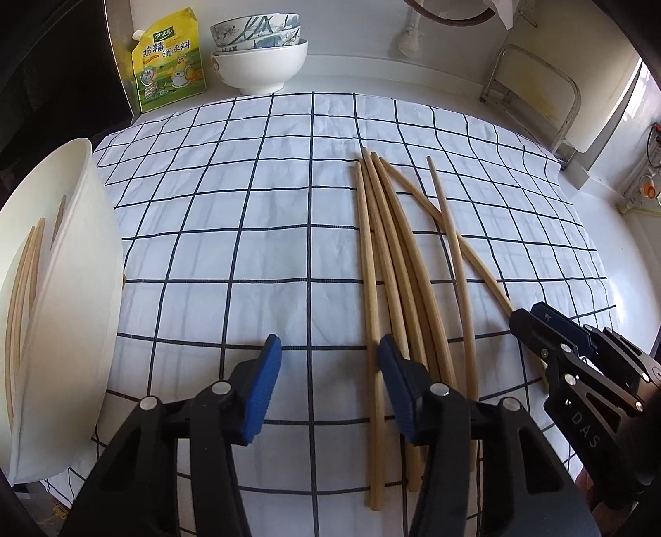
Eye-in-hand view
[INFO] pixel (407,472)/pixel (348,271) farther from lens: pixel (348,271)
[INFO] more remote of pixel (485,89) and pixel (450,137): pixel (485,89)
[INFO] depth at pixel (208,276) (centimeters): 14.3
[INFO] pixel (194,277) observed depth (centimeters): 14.2
